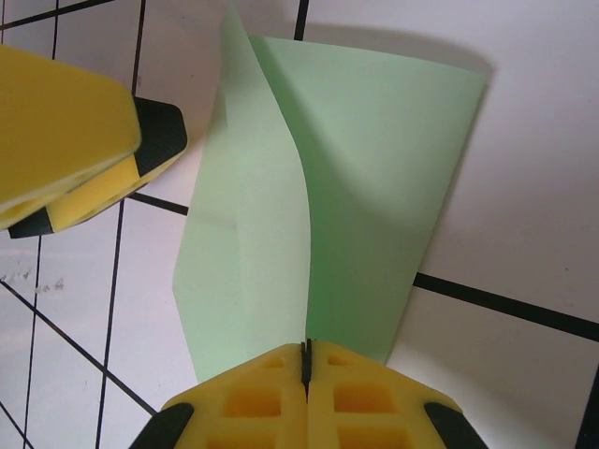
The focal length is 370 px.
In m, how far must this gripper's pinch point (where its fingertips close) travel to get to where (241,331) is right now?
0.053

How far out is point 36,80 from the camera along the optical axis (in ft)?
0.224

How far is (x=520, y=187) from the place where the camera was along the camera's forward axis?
0.088 metres

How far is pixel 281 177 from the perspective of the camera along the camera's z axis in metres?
0.126

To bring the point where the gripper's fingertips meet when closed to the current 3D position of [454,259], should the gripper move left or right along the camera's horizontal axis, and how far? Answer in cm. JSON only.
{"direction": "right", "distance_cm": 3.9}

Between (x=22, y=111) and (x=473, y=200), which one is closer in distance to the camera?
(x=22, y=111)

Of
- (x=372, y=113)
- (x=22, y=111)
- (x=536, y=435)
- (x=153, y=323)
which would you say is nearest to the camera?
(x=22, y=111)

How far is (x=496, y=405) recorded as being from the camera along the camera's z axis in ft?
0.302

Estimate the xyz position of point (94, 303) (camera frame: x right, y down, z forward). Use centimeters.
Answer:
(-11.7, 4.3, 20.9)

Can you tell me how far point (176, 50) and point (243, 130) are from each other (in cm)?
6.3

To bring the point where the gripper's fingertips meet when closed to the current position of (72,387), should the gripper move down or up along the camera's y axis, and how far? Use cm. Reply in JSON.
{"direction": "down", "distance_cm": 6.5}

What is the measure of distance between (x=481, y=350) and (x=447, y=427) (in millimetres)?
44

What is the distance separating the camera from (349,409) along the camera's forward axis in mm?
73

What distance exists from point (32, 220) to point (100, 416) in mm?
134

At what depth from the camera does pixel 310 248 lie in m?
0.121

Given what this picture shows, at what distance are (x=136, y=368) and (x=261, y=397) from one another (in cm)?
14.2

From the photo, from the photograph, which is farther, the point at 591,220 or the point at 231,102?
the point at 231,102

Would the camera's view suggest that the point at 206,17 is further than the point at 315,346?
Yes

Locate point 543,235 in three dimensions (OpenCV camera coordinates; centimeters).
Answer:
(5.7, 0.2, 8.6)

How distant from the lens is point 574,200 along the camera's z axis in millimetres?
82

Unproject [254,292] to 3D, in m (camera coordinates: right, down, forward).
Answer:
(-0.016, 0.023, 0.135)

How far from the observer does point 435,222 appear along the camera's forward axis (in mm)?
100

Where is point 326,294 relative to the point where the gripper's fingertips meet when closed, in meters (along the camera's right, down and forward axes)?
(0.007, -0.013, 0.025)

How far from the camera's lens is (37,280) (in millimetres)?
256

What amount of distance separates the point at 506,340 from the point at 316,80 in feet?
0.302

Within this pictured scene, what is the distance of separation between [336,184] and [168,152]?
62 mm

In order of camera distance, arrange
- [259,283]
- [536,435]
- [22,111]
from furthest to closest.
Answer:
1. [259,283]
2. [536,435]
3. [22,111]
